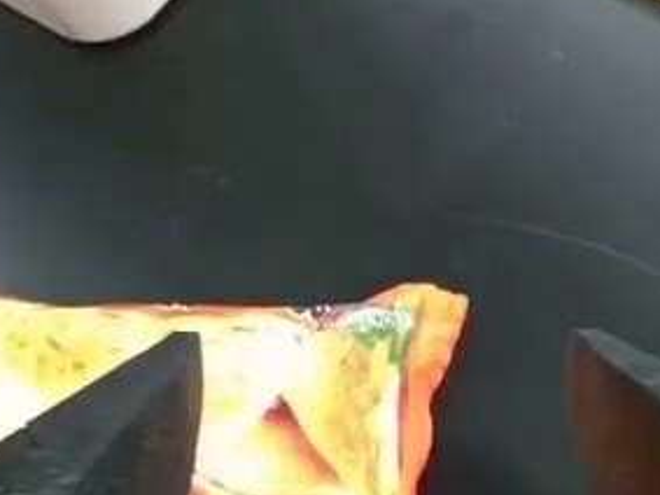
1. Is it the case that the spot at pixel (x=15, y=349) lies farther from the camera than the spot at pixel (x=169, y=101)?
No
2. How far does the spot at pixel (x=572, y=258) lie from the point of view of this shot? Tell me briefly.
Close to 20.6 centimetres.
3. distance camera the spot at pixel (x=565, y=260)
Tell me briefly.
That's 20.6 centimetres.
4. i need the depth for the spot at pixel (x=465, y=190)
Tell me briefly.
Roughly 21.8 centimetres from the viewpoint.
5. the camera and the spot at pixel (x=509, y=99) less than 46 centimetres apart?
Yes
